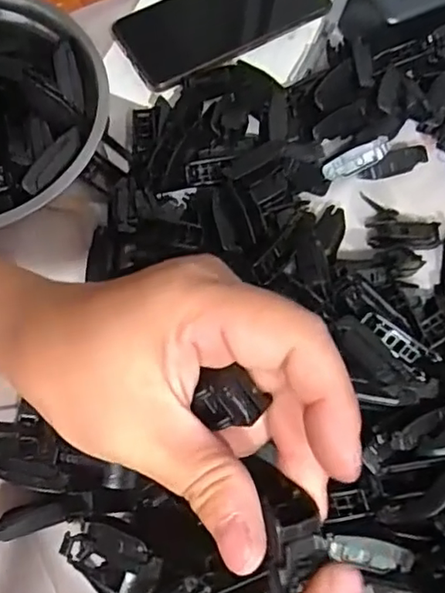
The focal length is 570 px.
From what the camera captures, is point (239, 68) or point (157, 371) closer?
point (157, 371)

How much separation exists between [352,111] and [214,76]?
0.339 feet

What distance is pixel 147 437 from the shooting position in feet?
0.551

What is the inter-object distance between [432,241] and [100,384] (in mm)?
311

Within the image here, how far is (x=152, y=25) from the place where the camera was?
18.67 inches

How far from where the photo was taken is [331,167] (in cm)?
42.4

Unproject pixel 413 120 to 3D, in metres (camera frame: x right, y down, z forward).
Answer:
(0.139, -0.134, 0.454)

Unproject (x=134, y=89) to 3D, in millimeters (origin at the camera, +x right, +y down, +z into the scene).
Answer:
(-75, -170, 457)

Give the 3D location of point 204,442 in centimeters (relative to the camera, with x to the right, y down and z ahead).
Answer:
(-0.7, 4.3, 17.1)

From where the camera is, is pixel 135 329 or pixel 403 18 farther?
pixel 403 18

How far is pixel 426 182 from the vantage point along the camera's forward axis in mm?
445

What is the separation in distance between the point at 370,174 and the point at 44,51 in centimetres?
25.6

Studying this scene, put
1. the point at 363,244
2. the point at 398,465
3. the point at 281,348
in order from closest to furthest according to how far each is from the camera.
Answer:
the point at 281,348
the point at 398,465
the point at 363,244

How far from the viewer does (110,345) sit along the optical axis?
0.173 metres

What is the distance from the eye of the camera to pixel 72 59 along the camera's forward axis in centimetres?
39.9

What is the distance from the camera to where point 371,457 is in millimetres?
341

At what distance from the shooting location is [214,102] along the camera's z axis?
438 mm

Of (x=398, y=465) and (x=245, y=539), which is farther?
(x=398, y=465)

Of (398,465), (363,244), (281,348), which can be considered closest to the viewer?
(281,348)

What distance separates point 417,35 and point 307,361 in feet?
1.253

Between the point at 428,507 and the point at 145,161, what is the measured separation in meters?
0.277

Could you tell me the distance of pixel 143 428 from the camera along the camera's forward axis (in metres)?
0.168
